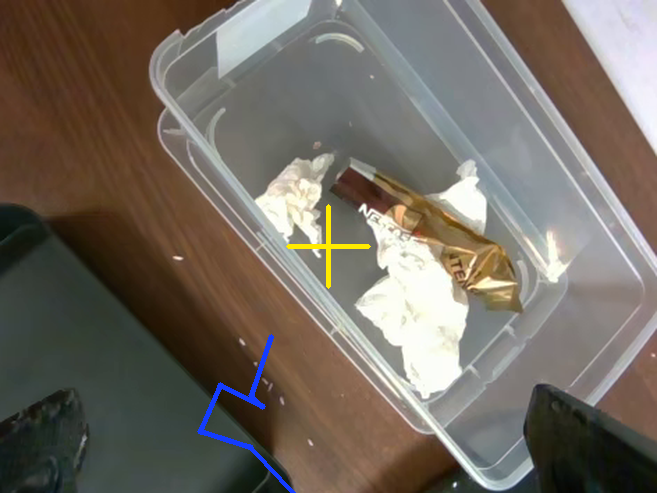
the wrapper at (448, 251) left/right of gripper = Right.
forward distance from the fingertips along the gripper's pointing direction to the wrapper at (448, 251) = 23 centimeters.
